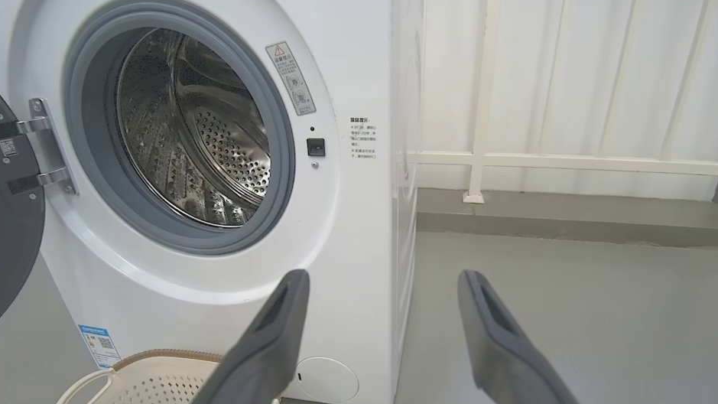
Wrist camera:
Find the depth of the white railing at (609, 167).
111.5 centimetres
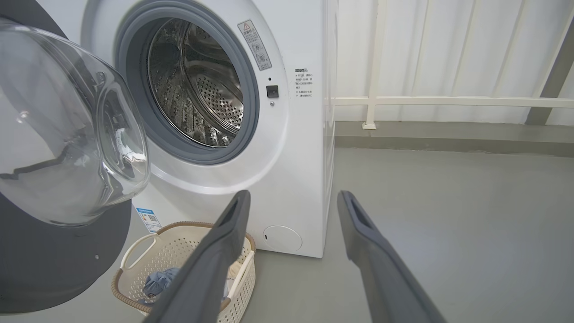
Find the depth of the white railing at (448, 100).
101.7 centimetres
